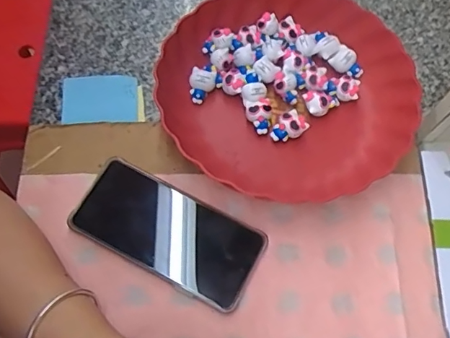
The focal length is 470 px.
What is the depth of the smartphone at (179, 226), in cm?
42.6
